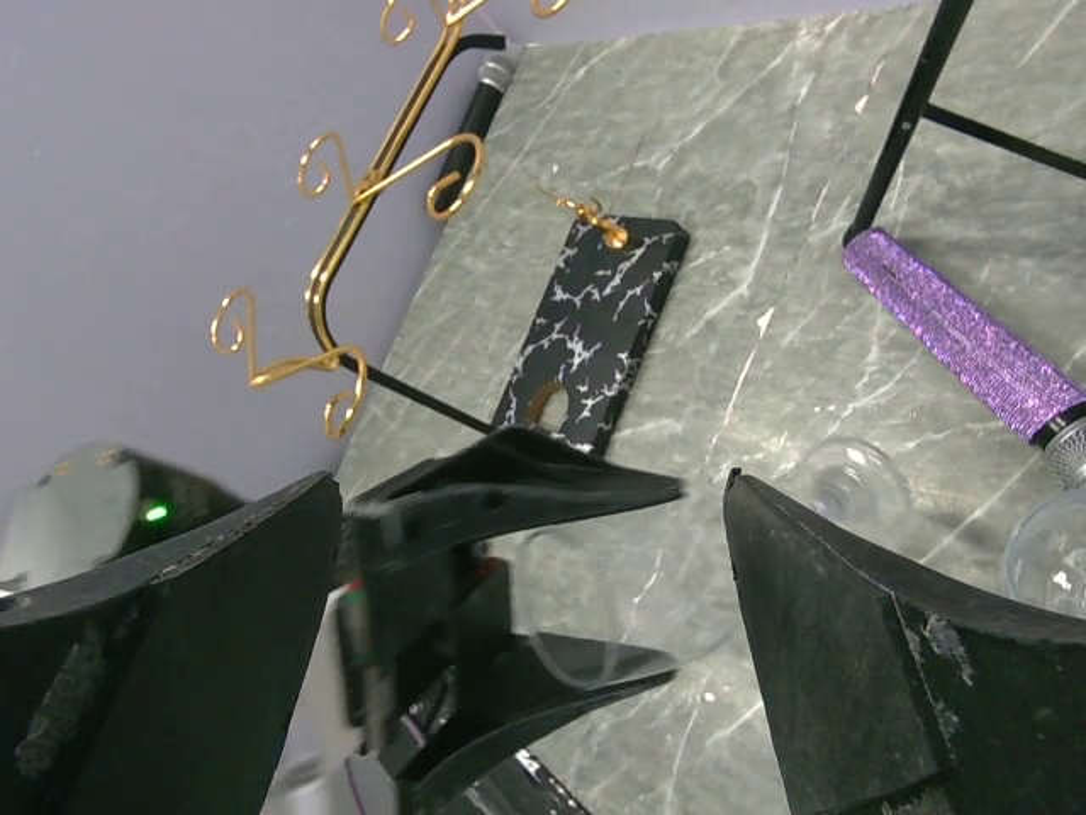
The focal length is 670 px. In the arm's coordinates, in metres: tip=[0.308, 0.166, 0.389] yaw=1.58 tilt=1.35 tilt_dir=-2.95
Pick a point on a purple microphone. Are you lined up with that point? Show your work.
Purple microphone: pixel (1035, 399)
Where the gripper would land if it went straight down: (936, 621)
Gap right in the picture ≈ 0.084 m
Gap up in the picture ≈ 0.113 m
Picture right, in the arm's axes = (cos(yaw), sin(yaw)) = (cos(1.58), sin(1.58)) = (-0.009, 1.000)
Picture up, in the arm's axes = (-sin(yaw), cos(yaw)) = (-1.000, -0.009)
Move = gap right · picture right + gap up · picture up = 0.084 · (-0.009, 1.000) + 0.113 · (-1.000, -0.009) = (-0.114, 0.083) m
New position = tip + move = (0.308, 0.166) + (-0.114, 0.083) = (0.194, 0.249) m
Length of the move = √((-0.114)² + 0.083²) = 0.141 m
Lined up (within 0.02 m)? 0.141 ≥ 0.02, so no
